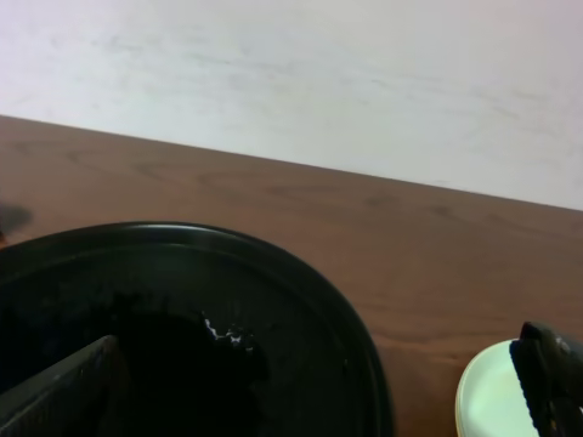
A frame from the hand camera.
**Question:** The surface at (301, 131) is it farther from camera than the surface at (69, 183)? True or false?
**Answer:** true

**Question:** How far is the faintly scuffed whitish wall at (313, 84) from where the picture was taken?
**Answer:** 56.2 cm

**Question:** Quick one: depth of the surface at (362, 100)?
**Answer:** 55.9 cm

